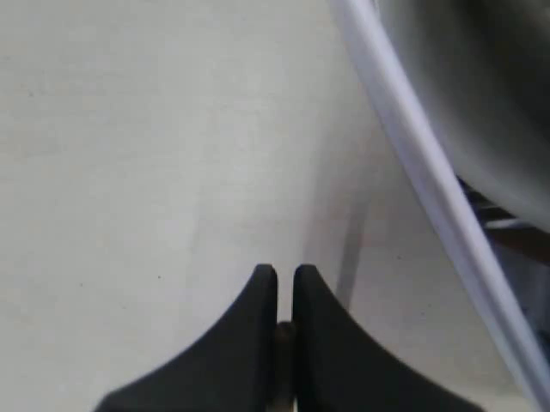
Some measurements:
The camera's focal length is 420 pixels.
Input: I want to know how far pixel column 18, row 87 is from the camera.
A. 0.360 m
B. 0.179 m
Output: B. 0.179 m
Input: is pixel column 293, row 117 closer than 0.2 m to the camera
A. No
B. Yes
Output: B. Yes
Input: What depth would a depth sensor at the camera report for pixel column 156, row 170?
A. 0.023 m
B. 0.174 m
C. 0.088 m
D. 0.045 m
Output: B. 0.174 m
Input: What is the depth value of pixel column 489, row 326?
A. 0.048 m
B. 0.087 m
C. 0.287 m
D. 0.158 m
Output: D. 0.158 m
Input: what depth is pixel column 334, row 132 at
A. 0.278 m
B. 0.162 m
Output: B. 0.162 m
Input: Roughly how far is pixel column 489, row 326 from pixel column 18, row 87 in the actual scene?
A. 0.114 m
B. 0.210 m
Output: B. 0.210 m
